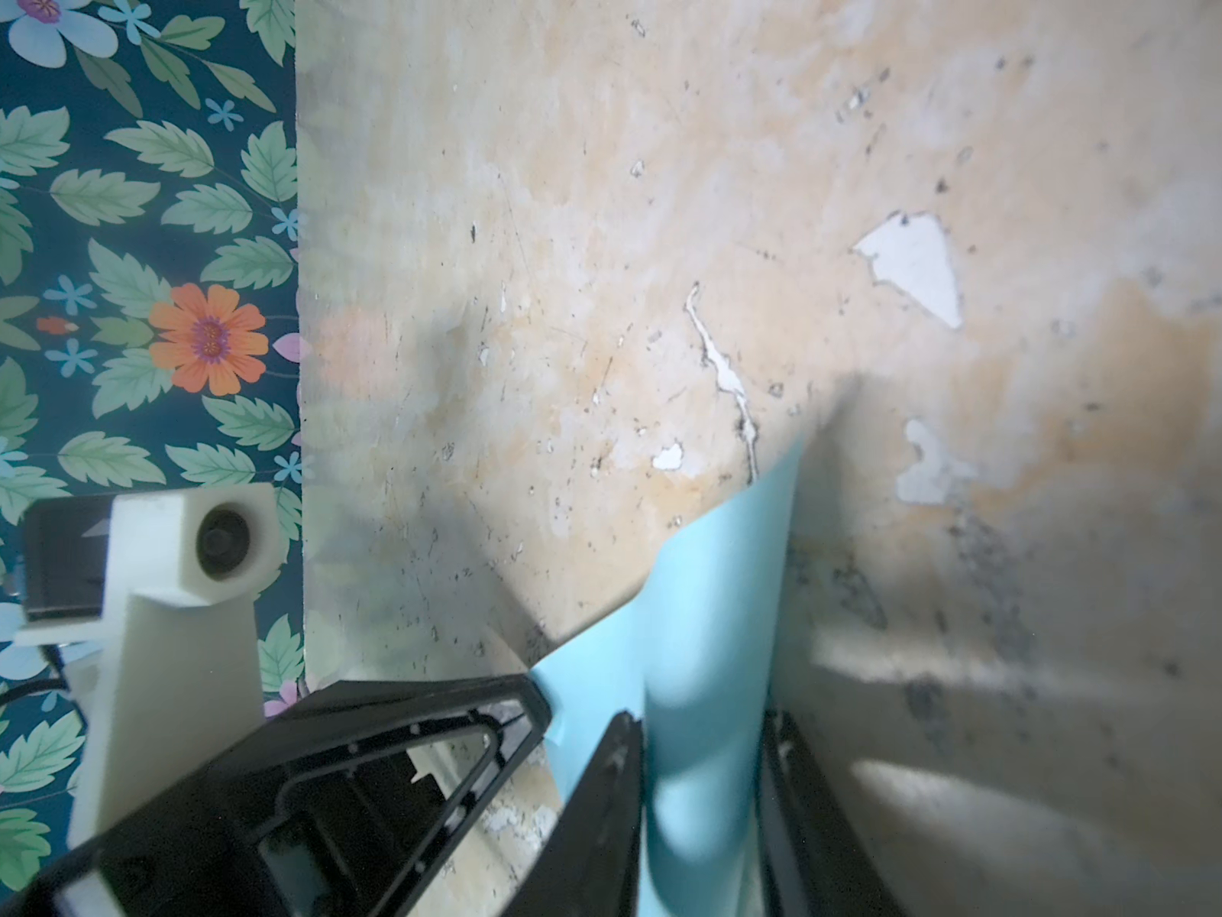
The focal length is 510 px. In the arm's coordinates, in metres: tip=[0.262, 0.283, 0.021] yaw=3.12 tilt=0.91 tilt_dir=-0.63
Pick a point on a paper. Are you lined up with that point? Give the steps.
Paper: at (706, 675)
Spot straight below the gripper: (686, 740)
Offset right in the picture ≈ 0.004 m
Offset up in the picture ≈ 0.012 m
Picture right, in the arm's axes = (cos(yaw), sin(yaw)) = (cos(3.12), sin(3.12)) = (-1.000, 0.022)
Picture up, in the arm's axes = (-sin(yaw), cos(yaw)) = (-0.022, -1.000)
Move = offset right × picture right + offset up × picture up = 0.004 × (-1.000, 0.022) + 0.012 × (-0.022, -1.000) = (-0.004, -0.012) m
Goal = tip + move = (0.262, 0.283) + (-0.004, -0.012) = (0.258, 0.271) m
Length of the move = √((-0.004)² + (-0.012)²) = 0.013 m
Lined up (within 0.02 m)? 0.013 < 0.02, so yes
